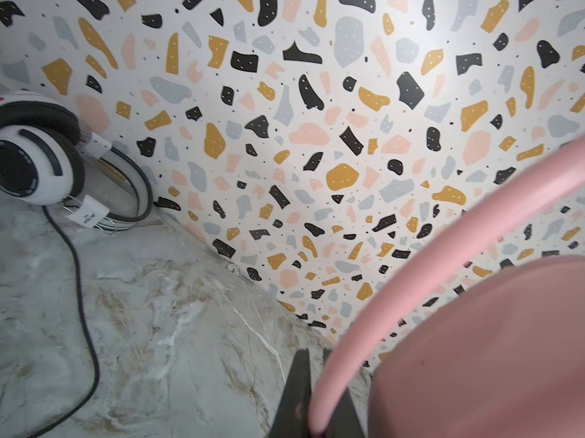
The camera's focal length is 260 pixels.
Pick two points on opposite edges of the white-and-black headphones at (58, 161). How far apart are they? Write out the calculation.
Physical size: about 12.3 cm
Edges: (27, 202), (81, 134)
Size in the image = sqrt((81 - 27)^2 + (202 - 134)^2) = 87 px
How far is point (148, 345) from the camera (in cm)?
39.2
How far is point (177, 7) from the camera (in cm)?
38.0
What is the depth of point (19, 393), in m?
0.273
